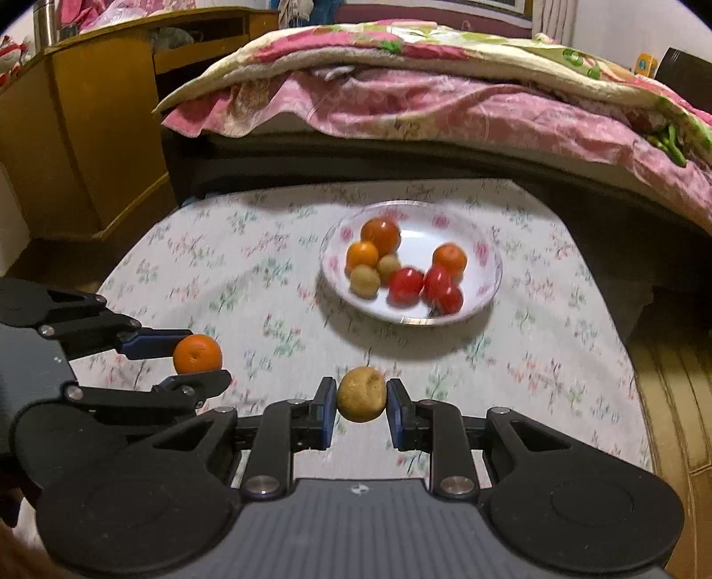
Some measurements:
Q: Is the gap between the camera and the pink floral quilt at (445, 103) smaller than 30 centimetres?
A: Nope
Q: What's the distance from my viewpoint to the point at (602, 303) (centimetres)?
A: Roughly 31.5 centimetres
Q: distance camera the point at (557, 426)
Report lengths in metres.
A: Roughly 0.229 metres
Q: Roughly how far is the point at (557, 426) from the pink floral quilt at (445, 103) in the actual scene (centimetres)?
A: Roughly 38.8 centimetres
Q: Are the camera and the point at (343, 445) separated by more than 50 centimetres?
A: Nope
